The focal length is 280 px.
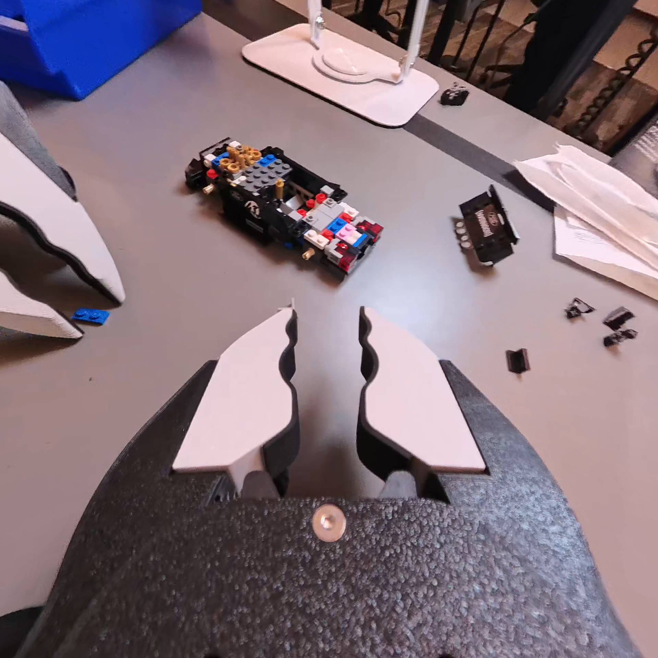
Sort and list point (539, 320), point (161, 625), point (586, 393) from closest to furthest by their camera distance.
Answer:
point (161, 625) → point (586, 393) → point (539, 320)

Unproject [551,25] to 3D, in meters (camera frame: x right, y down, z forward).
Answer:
(1.155, -1.572, 1.432)

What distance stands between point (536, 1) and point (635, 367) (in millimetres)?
2700

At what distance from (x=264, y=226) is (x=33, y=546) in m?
0.205

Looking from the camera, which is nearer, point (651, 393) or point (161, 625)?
point (161, 625)

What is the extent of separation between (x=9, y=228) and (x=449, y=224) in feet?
1.091

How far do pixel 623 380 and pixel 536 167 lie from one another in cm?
24.0

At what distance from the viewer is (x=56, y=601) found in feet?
0.143

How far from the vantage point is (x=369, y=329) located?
4.38 inches

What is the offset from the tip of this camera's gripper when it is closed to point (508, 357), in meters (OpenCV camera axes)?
(0.127, 0.029, 0.051)

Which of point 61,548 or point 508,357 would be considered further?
point 508,357

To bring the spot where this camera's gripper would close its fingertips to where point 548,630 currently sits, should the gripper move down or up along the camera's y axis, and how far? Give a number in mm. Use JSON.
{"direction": "down", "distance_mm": 50}

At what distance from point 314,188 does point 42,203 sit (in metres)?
0.163

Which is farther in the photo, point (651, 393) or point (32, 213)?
point (651, 393)

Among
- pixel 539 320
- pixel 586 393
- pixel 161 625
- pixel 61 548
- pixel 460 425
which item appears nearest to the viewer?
pixel 161 625

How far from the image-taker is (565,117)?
2.073 m

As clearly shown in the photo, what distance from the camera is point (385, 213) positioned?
248 millimetres

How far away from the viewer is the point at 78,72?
0.245 metres

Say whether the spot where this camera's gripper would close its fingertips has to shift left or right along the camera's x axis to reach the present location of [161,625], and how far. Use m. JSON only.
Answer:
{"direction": "left", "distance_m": 0.023}

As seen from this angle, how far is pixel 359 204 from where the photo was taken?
24.9cm

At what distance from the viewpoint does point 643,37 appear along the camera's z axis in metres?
2.618

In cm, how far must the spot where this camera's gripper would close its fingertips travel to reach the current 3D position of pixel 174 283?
11.3

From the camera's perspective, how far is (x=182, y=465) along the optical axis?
63 mm

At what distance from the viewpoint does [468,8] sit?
1566mm

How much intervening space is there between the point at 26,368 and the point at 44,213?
3.22 inches

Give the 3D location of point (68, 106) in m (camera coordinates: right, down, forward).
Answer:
(-0.236, -0.201, 0.250)

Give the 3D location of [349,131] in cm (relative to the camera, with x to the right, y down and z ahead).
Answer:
(2.2, -21.5, 30.1)
